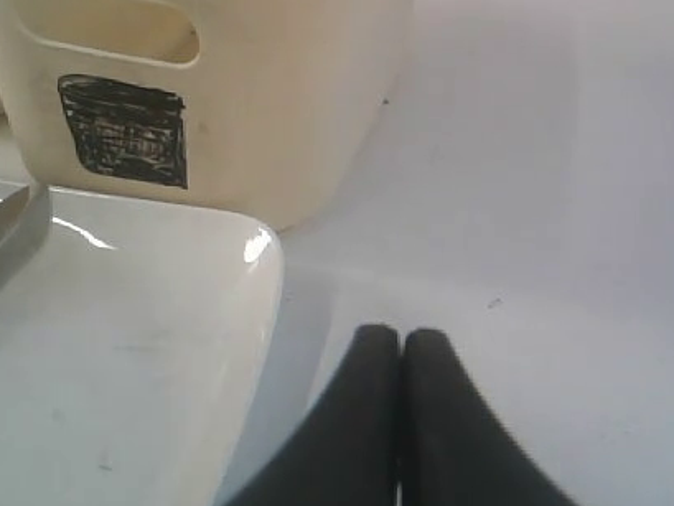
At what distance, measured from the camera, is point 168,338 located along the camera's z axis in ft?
1.106

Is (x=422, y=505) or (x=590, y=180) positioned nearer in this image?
(x=422, y=505)

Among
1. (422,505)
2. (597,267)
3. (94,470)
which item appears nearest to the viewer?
(422,505)

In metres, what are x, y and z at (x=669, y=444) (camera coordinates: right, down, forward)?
(0.123, 0.071, 0.304)

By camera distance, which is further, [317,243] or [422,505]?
[317,243]

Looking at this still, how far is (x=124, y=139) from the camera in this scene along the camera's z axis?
14.09 inches

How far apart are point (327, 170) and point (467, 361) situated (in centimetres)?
11.3

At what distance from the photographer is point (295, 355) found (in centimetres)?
33.9

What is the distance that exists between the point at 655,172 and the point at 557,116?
0.072m

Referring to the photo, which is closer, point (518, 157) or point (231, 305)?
point (231, 305)

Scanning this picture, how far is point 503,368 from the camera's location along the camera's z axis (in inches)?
13.08

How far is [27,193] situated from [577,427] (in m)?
0.252

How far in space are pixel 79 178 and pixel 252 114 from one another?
10.0cm

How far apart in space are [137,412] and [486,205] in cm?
19.7

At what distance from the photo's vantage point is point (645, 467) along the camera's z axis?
0.976ft

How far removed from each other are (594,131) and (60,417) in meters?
0.321

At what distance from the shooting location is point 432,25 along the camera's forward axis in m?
0.571

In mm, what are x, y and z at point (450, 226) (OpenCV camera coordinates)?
(56, -13, 400)

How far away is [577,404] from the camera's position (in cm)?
31.8

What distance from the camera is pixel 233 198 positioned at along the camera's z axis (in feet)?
1.220

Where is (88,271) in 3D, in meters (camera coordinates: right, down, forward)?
(-0.106, 0.007, 0.364)

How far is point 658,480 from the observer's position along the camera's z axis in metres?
0.293

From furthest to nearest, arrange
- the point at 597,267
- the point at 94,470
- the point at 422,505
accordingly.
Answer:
the point at 597,267 > the point at 94,470 > the point at 422,505
